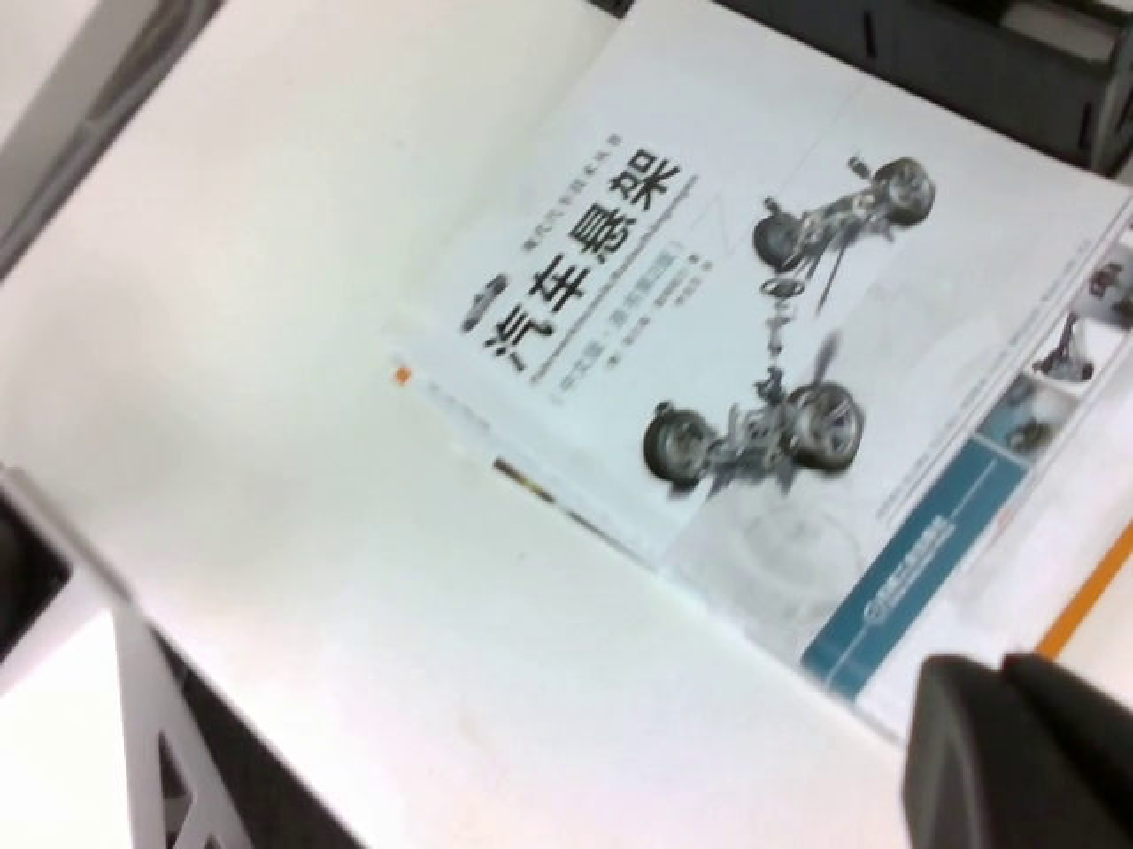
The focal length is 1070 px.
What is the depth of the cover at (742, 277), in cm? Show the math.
Real size ~ 26.1 cm
Edges: (541, 136), (1112, 536)
Size in the image = sqrt((1112 - 541)**2 + (536 - 136)**2) = 697 px
Depth = focal length * real size / size in the image = 1070 * 26.1 / 697 = 40.1 cm
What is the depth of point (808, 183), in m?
0.40
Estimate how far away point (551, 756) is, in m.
0.41
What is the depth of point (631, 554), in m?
0.40
